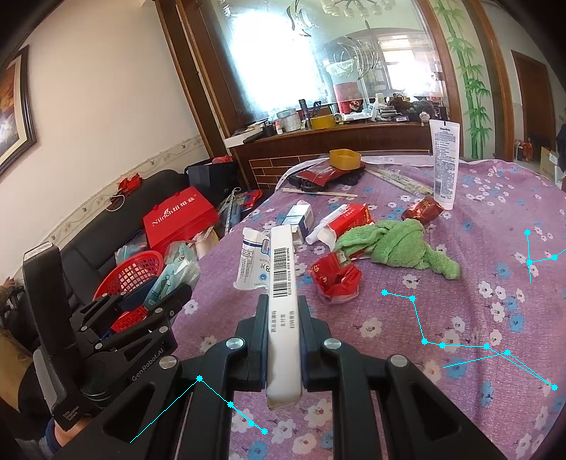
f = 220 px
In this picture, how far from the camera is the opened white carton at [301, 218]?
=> About 350 mm
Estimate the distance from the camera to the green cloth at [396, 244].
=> About 221 mm
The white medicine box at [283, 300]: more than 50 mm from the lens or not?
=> Yes
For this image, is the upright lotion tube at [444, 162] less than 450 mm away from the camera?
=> Yes
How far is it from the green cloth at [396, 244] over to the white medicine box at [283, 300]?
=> About 177 mm
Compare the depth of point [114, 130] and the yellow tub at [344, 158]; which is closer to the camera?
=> The yellow tub at [344, 158]
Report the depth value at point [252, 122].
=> About 1225 mm
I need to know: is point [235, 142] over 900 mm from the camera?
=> Yes
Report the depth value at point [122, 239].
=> About 991 mm
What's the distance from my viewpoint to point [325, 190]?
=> About 490 mm
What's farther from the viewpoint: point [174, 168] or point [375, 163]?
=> Point [174, 168]
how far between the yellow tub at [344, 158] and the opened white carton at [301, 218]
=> About 213 mm
